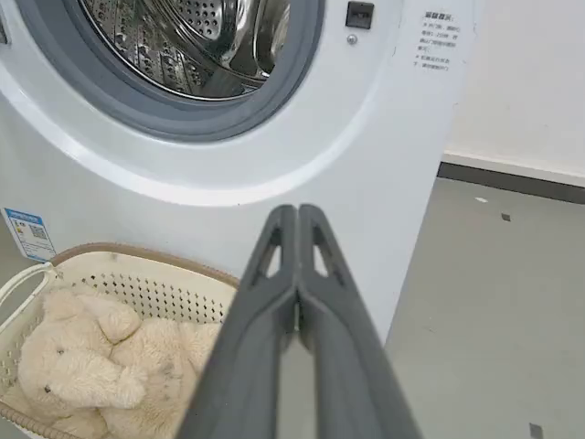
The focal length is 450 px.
Q: How much distance lies between the spot at 386,280 and the spot at 222,105, point to point? [mm]
A: Approximately 288 millimetres.
Q: Determine whether the spot at 547,204 is positioned at a distance of less than 2000 millimetres from the camera. (Y/N)
A: Y
Q: Can you tell if the spot at 414,141 is closer to the camera than the spot at 222,105? (Y/N)
A: Y
Q: Let me know the depth of the spot at 386,280. [mm]
A: 556 millimetres, roughly.
